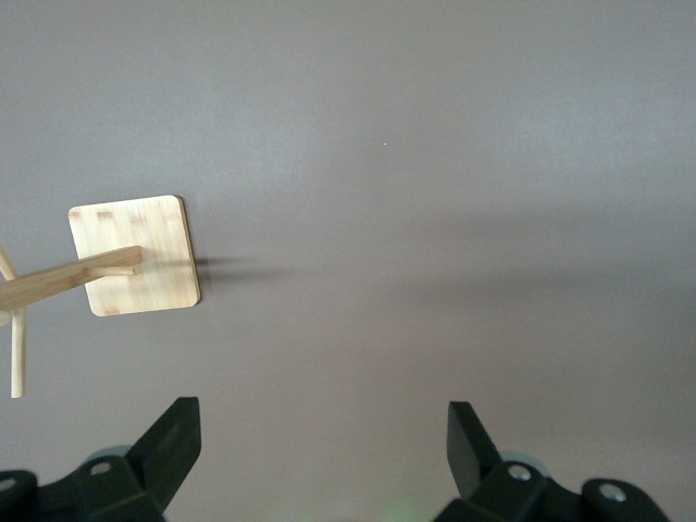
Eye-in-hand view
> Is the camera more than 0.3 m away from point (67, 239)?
yes
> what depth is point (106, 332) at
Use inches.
24.7 in
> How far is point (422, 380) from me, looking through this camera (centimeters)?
63.4 cm
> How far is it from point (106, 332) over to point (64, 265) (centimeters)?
21.3 cm
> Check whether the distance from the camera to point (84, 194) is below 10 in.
no
